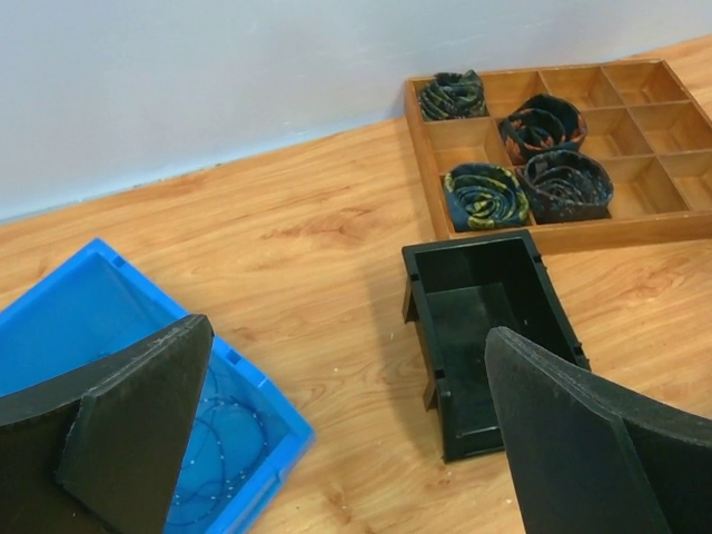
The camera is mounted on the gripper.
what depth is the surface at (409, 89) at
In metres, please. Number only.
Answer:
0.607
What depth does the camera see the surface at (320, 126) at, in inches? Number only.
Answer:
24.8
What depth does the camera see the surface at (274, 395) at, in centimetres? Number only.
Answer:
33.9
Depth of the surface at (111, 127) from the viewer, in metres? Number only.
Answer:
0.529
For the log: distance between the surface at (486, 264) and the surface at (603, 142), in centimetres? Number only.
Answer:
28.5
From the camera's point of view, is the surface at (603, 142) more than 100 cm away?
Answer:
No
